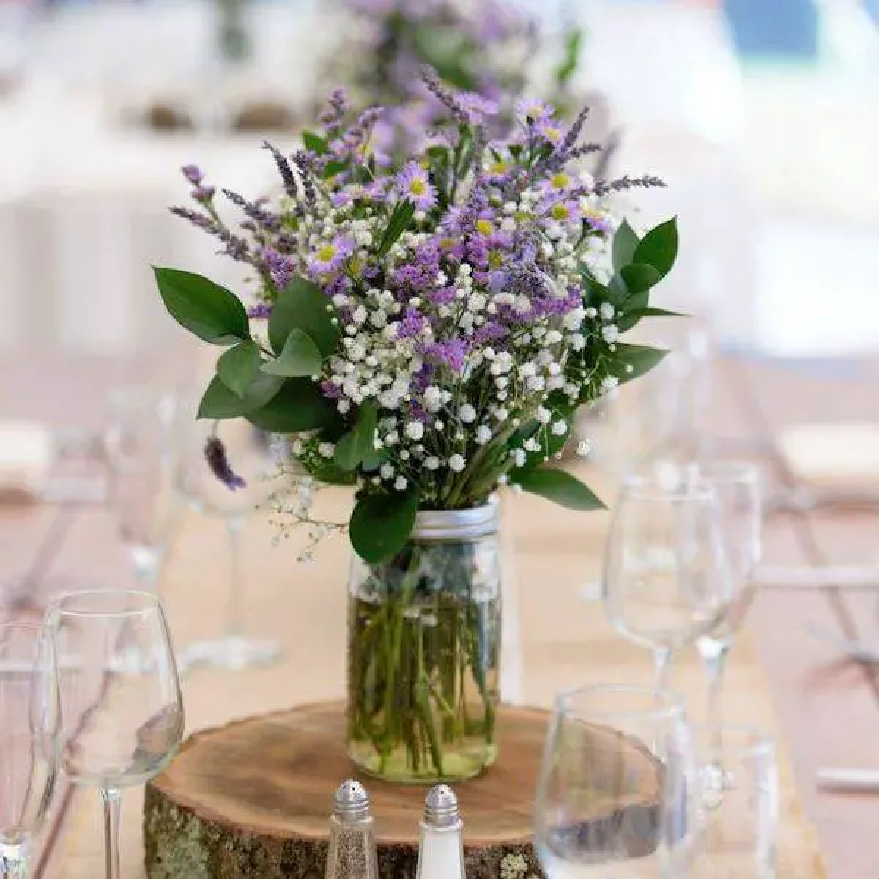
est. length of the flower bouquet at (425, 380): 0.4 m.
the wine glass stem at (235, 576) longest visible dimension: 0.1 m.
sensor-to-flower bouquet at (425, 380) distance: 1.9 m.
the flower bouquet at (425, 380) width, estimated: 0.3 m.
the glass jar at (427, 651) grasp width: 0.1 m.
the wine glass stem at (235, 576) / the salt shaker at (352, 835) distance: 0.8 m.
